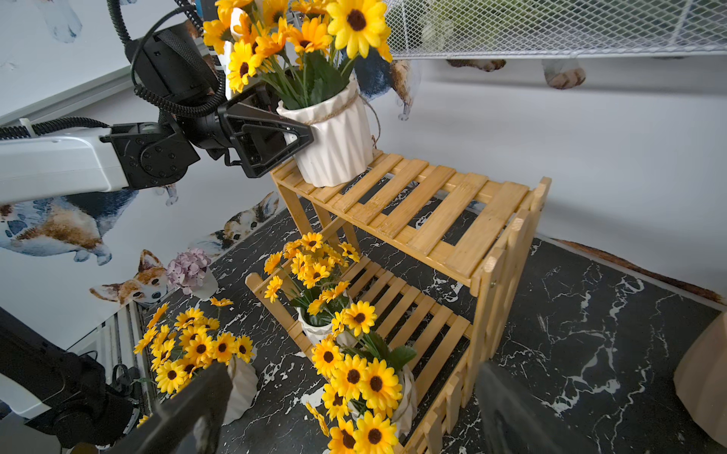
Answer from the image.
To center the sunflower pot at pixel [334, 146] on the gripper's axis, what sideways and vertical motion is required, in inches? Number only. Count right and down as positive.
(-0.8, -1.7)
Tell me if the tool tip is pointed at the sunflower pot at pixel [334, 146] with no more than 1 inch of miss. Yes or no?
no
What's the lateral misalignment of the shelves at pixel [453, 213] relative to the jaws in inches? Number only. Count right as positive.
3.1
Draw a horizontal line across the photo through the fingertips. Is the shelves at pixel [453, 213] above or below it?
above
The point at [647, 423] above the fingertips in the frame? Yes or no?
no
